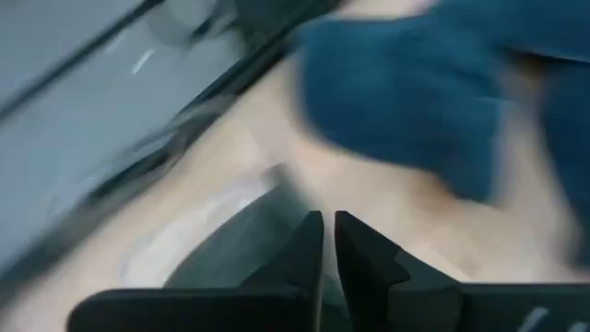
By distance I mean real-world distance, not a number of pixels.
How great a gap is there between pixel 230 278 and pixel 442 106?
0.209 metres

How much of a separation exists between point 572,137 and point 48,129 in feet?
1.570

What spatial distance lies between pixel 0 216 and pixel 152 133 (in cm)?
14.9

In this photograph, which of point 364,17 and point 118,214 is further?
point 364,17

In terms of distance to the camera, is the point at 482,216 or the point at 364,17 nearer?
the point at 482,216

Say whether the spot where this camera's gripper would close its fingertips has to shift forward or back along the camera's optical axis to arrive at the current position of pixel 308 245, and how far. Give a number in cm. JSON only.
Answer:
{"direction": "back", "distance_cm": 3.3}

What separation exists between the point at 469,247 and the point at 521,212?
0.058m

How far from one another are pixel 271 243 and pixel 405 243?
11.1 centimetres

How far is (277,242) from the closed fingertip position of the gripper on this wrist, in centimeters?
14.6

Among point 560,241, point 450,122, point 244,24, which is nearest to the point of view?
point 450,122

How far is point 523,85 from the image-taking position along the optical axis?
28.6cm

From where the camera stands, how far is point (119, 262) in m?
0.246

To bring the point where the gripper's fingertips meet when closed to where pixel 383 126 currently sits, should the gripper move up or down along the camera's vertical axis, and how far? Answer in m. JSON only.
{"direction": "up", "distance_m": 0.055}

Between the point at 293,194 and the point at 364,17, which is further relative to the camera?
the point at 364,17

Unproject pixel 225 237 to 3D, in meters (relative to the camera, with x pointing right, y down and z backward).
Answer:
(-0.060, 0.057, -0.250)

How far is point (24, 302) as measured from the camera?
237 millimetres

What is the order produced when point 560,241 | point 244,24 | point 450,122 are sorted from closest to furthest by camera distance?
point 450,122
point 560,241
point 244,24

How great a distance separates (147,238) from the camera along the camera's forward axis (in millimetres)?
252

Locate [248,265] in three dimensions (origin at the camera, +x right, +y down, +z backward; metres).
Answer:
(-0.040, 0.077, -0.240)

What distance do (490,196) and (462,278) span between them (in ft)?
0.228

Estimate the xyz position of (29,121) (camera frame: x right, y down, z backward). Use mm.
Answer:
(-264, -47, -291)

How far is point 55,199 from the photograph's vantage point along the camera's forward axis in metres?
0.264

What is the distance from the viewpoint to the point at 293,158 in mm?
272

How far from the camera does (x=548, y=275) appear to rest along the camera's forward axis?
23.9 cm

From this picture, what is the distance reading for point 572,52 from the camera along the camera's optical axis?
25.8cm

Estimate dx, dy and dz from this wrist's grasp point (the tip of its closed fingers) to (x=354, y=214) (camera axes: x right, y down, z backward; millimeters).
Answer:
(39, 20, -147)

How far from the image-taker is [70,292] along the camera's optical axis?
9.43 inches
